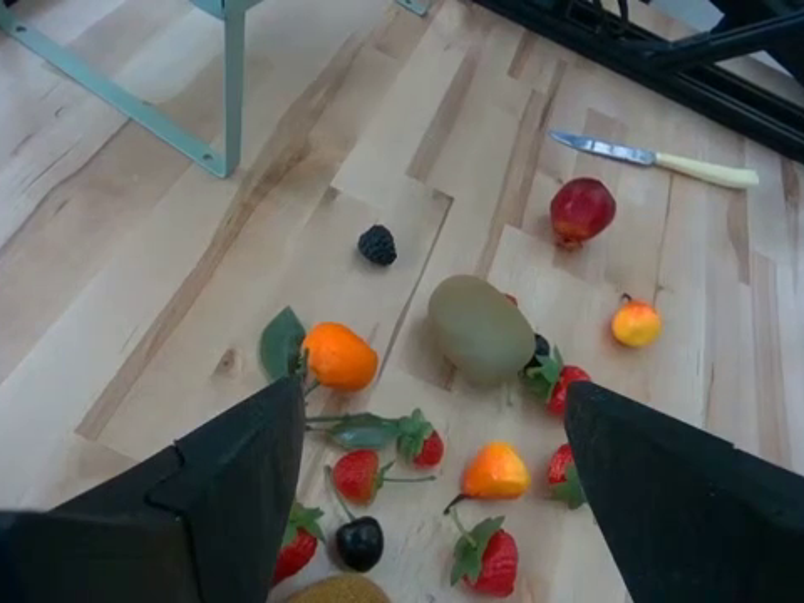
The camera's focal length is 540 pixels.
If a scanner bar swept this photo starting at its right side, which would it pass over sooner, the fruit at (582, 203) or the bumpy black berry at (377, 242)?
the fruit

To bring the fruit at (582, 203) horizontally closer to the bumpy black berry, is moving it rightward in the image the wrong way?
yes

